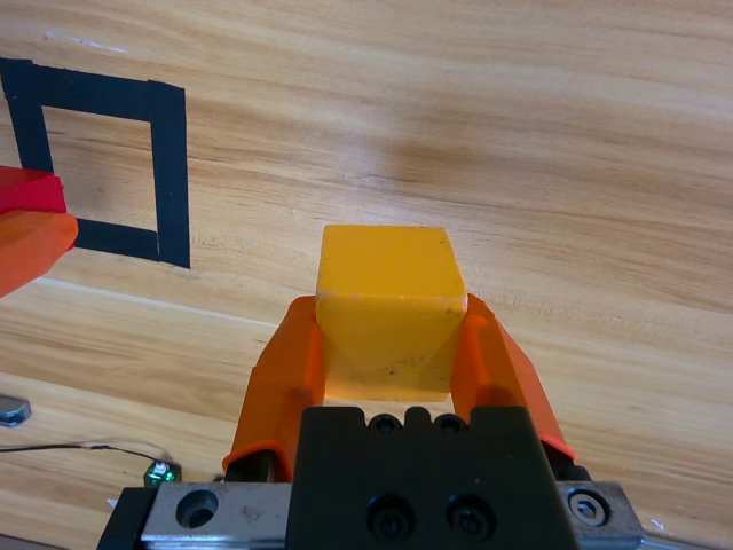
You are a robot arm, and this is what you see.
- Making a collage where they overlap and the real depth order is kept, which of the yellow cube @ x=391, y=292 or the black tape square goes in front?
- the yellow cube
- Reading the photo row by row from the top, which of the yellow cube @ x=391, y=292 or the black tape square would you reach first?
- the black tape square
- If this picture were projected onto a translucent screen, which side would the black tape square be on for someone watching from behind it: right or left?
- right
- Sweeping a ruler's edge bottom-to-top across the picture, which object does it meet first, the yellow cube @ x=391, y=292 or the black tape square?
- the yellow cube
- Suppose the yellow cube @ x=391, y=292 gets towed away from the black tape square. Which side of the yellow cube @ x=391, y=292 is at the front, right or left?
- right
